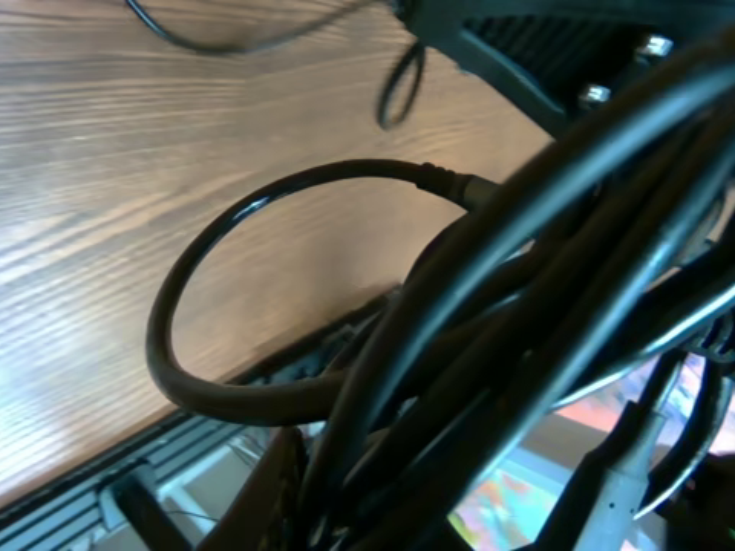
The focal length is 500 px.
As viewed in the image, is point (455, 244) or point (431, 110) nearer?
point (455, 244)

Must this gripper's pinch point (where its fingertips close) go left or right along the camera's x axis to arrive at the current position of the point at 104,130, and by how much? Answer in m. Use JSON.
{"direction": "left", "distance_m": 0.158}

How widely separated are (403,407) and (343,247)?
465 mm

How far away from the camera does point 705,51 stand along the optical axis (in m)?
0.07

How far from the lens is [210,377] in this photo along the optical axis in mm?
459

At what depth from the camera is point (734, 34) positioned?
0.232ft

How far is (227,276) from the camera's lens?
0.43 m

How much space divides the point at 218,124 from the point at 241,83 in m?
0.04

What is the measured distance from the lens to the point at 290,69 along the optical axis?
0.39m

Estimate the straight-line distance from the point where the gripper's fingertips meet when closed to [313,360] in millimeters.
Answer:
440

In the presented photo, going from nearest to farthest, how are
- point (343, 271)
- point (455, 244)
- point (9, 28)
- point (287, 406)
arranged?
1. point (455, 244)
2. point (287, 406)
3. point (9, 28)
4. point (343, 271)

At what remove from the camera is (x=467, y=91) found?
0.61m

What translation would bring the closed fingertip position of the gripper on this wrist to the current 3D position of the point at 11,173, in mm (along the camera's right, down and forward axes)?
(-195, -91, 174)

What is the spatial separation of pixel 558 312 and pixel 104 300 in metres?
0.35

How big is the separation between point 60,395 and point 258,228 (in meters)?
0.20

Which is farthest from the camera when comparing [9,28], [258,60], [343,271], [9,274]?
[343,271]

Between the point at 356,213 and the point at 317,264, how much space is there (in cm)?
6.9

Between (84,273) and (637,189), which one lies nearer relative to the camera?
(637,189)

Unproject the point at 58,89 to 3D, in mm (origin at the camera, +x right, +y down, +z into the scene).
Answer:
(-175, -105, 272)

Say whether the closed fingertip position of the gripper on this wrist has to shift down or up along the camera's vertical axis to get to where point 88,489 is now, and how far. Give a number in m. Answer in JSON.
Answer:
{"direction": "down", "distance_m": 0.133}

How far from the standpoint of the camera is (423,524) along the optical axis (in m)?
0.06

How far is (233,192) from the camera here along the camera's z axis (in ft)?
1.30

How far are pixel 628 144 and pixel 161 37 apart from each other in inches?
12.49

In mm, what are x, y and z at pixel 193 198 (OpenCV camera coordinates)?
(-132, -58, 370)

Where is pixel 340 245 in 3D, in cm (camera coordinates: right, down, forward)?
(-3.0, -3.2, 53.4)

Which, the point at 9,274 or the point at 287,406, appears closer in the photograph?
the point at 287,406

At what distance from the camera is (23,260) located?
0.29 m
